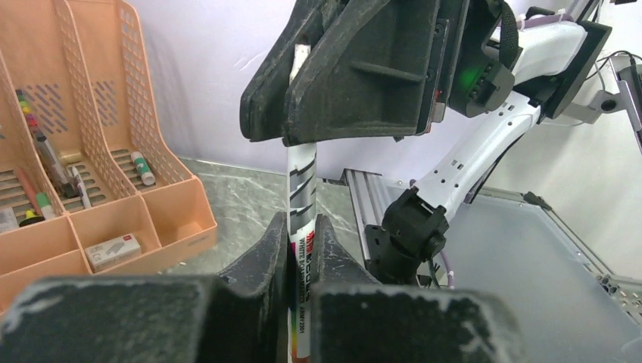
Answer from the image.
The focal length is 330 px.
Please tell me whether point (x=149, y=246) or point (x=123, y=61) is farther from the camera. Point (x=123, y=61).
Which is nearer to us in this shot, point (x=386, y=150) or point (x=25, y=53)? Point (x=25, y=53).
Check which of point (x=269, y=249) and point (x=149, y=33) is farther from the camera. Point (x=149, y=33).
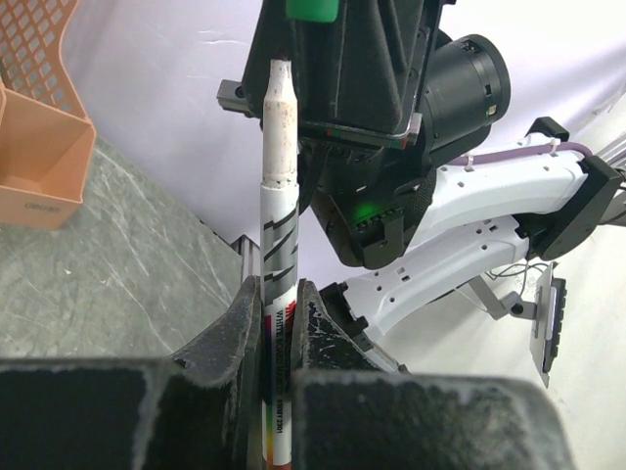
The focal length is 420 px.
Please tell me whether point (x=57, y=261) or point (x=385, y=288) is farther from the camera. Point (x=385, y=288).
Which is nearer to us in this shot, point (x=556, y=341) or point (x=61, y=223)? Point (x=61, y=223).
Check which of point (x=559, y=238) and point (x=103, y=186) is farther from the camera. Point (x=103, y=186).
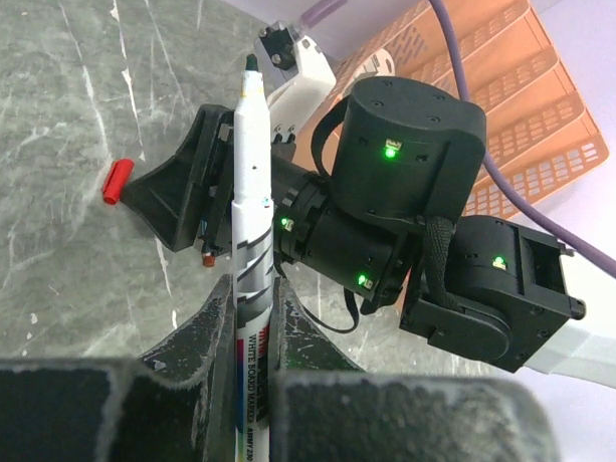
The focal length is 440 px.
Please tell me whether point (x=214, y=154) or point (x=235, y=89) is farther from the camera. Point (x=235, y=89).
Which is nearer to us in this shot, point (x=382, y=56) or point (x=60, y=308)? Point (x=60, y=308).
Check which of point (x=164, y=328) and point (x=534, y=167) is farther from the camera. Point (x=534, y=167).
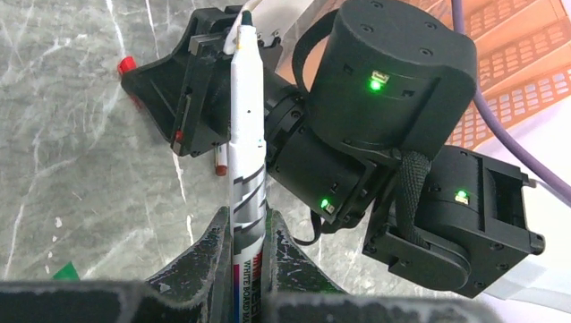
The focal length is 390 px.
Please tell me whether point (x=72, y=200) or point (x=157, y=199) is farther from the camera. Point (x=157, y=199).
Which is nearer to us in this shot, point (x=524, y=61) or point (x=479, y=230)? Point (x=479, y=230).
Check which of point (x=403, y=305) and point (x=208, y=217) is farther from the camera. Point (x=208, y=217).
